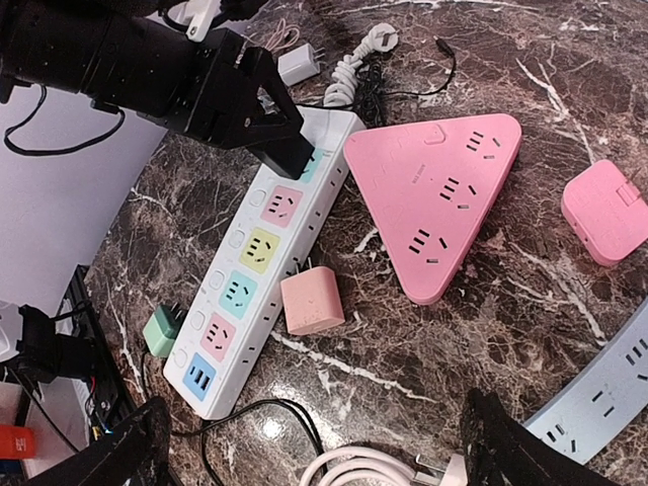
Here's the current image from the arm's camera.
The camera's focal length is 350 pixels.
The pink charger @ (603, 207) would vanish from the frame earliest under a pan in which direction, right or left?
Left
Tallying items from right to left across the image, does the power strip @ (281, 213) get tallied before the pink adapter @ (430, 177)?
No
Were the pink charger exchanged with an item placed at the very middle of the picture, in which direction, right or left, would the pink charger be carried?
Left
Where would you grab the pink adapter, its right or left side, to pull it in toward the middle of the image?
Left
If an ultrasonic sensor beside the lens pinged both, which echo would return last: the pink charger or the power strip?
The power strip
Would a stick that only spans the distance from the camera to the power strip be long enough to touch the pink charger from the camera?
Yes
